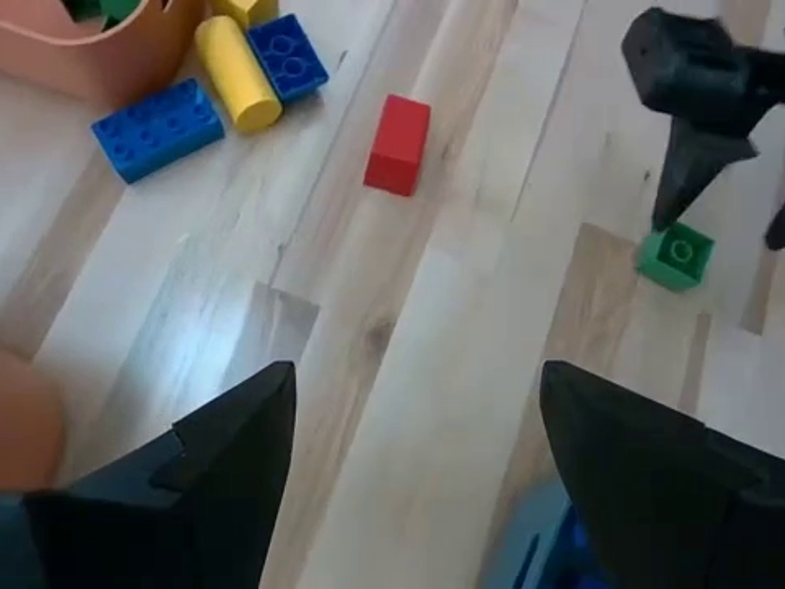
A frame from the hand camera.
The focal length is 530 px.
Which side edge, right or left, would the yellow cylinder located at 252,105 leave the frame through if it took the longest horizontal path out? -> right
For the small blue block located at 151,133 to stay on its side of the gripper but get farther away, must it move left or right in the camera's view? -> left
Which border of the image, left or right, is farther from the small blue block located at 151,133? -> right
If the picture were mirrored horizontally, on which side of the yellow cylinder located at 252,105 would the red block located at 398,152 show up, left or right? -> left
